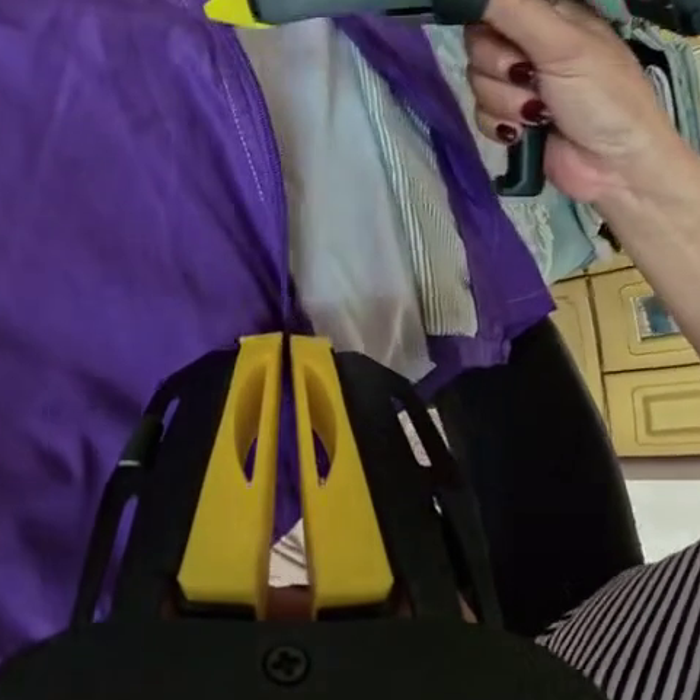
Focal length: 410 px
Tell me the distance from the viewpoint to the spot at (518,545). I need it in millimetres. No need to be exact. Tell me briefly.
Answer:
Looks like 421 millimetres.
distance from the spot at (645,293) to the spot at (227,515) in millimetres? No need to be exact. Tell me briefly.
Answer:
Just about 1930 millimetres.
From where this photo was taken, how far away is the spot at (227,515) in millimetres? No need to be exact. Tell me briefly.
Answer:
Around 71 millimetres.
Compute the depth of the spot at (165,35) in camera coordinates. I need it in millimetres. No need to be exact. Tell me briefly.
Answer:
Close to 192 millimetres.
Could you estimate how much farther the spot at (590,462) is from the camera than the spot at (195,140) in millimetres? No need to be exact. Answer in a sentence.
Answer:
The gap is 242 millimetres.
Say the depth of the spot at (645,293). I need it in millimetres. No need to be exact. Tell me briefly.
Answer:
About 1491 millimetres from the camera.
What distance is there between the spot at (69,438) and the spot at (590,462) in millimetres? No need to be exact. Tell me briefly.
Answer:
Around 519 millimetres.
